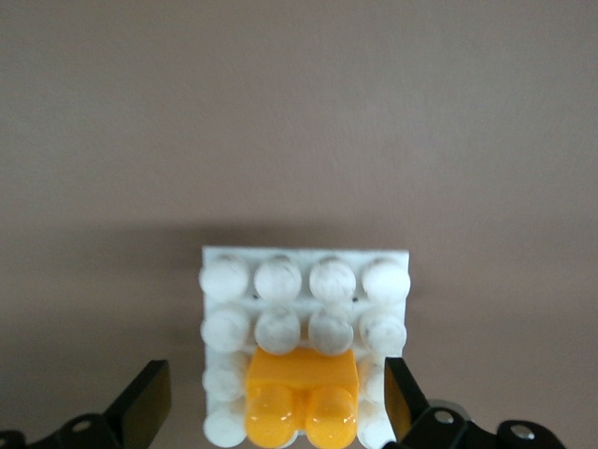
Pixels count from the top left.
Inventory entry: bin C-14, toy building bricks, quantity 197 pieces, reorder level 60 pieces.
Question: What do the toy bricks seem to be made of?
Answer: Shiny plastic

Question: Could you work out the distance between the surface at (130, 72) and the surface at (116, 204)?
Answer: The estimated distance from the surface at (116, 204) to the surface at (130, 72) is 7.7 centimeters.

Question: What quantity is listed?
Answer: 197 pieces

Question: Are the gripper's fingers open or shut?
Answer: The gripper's fingers are open.

Question: the yellow block at (301, 397) further than 40 centimeters from cam
True or false?
Answer: False.

Question: Between the yellow block at (301, 397) and the surface at (349, 21), how far is it?
Answer: The surface at (349, 21) and the yellow block at (301, 397) sit about 20.3 centimeters from each other.

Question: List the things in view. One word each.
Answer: Bricks, gripper, surface

Question: What distance is there between the surface at (470, 94) and the surface at (140, 337)?
Answer: The 3D distance between the surface at (470, 94) and the surface at (140, 337) comes to 24.9 centimeters.

